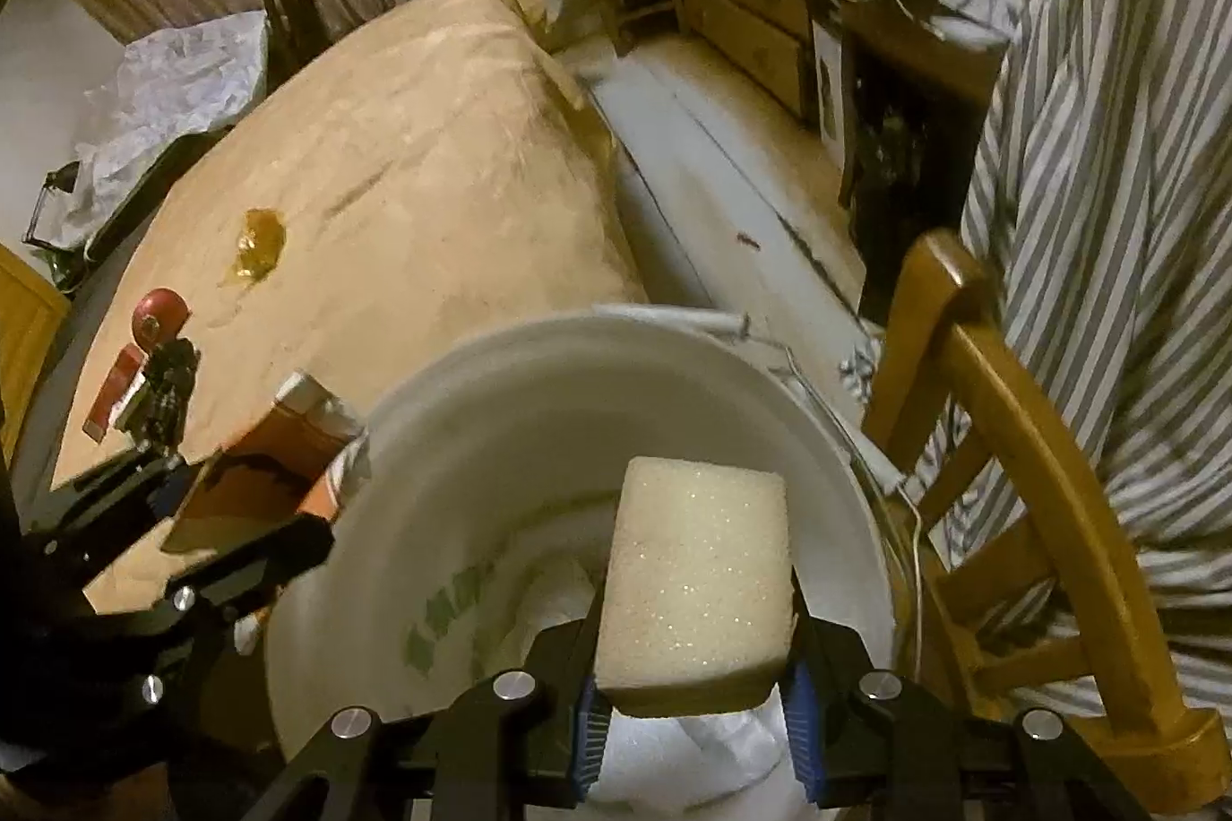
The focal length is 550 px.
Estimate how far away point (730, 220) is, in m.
1.018
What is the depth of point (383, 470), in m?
0.233
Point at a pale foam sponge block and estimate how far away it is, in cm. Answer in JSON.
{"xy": [697, 616], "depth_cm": 8.9}
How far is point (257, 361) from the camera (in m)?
0.316
